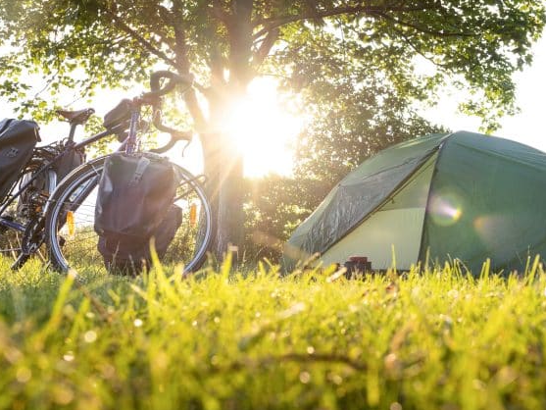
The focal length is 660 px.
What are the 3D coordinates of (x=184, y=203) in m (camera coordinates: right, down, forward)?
(-0.60, -0.02, 4.59)

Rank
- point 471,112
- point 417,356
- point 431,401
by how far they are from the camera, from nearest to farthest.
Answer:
1. point 431,401
2. point 417,356
3. point 471,112

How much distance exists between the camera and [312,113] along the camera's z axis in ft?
47.1

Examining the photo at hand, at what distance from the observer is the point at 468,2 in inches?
410

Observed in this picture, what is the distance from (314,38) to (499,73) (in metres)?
4.29

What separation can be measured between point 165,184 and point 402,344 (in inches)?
115

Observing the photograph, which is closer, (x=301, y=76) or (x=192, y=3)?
(x=192, y=3)

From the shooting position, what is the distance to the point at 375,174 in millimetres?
7664

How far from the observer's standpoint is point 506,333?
1453 millimetres

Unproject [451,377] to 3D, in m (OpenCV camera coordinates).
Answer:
(0.33, 0.32, 1.23)

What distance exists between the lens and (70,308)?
1.54 meters

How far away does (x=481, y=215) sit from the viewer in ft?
22.5

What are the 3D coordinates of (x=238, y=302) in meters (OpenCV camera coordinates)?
(-0.10, 0.29, 2.02)

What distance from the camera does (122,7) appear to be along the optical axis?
38.7 feet

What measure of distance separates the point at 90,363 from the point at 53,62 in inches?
524

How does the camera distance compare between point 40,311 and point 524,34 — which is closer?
point 40,311

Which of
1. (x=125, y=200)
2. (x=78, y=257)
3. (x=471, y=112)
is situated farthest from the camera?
(x=471, y=112)

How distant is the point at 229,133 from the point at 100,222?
107 inches

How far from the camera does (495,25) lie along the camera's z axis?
10.3 meters

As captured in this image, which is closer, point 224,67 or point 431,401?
point 431,401

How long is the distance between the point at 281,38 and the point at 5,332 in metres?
13.8

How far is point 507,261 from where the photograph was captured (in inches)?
263

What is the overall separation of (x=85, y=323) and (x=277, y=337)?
47 centimetres
